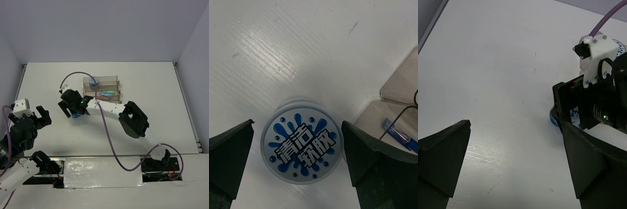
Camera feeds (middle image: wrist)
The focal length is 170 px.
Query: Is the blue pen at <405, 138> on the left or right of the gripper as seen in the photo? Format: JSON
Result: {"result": "right"}
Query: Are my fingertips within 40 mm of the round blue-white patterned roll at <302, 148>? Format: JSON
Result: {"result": true}
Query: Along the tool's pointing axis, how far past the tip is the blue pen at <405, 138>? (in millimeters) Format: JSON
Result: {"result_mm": 15}
